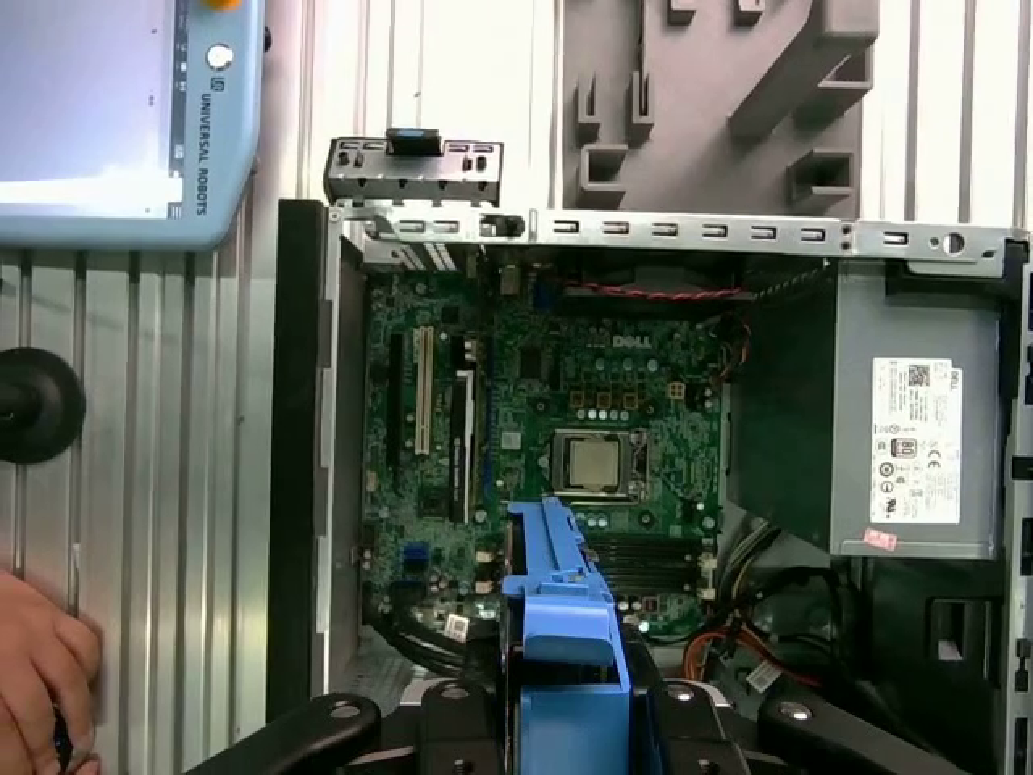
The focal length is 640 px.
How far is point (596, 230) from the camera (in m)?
0.282
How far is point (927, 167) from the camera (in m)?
0.456
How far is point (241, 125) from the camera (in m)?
0.413
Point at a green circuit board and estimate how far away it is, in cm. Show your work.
Location: (504, 399)
Opposite edges: (365, 446), (720, 455)
Size in pixels = sqrt((720 - 365)^2 + (455 - 446)^2) = 355 px
True size ≈ 24.3 cm
Depth = focal length * true size / size in pixels = 640 * 24.3 / 355 = 43.8 cm
